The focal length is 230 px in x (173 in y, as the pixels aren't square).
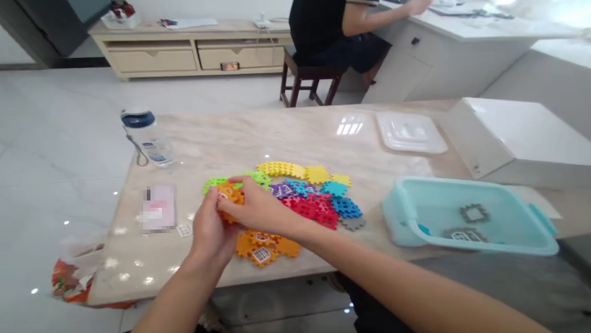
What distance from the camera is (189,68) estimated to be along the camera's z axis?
161.8 cm

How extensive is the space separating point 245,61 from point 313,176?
65.13 inches

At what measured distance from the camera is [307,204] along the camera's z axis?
1.770ft

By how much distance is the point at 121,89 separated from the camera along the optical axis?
160.5 centimetres

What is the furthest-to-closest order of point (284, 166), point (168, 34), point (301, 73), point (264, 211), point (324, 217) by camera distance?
point (168, 34) > point (301, 73) > point (284, 166) > point (324, 217) > point (264, 211)

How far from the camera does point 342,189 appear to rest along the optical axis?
0.594 metres

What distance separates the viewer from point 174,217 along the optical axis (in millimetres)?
499

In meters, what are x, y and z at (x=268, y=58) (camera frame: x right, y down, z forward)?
(-0.219, -1.137, 1.801)

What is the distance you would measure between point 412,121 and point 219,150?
701mm

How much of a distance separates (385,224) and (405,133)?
446mm

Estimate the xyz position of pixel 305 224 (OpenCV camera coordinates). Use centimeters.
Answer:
(1.0, 9.6, 29.4)

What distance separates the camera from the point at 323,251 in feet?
0.930

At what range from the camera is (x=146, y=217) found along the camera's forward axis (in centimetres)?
48.6

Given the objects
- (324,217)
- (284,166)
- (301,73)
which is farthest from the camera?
(301,73)

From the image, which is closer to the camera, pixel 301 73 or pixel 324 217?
pixel 324 217

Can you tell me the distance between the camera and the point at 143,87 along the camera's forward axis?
166.4cm

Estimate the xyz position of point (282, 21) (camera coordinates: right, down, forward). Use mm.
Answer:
(-96, -1336, 1580)

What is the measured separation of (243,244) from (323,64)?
110.3 cm

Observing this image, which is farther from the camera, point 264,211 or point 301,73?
point 301,73

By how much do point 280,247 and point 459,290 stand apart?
304 mm

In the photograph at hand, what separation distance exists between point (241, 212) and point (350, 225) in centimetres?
31.8

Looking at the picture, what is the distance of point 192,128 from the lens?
72.1cm
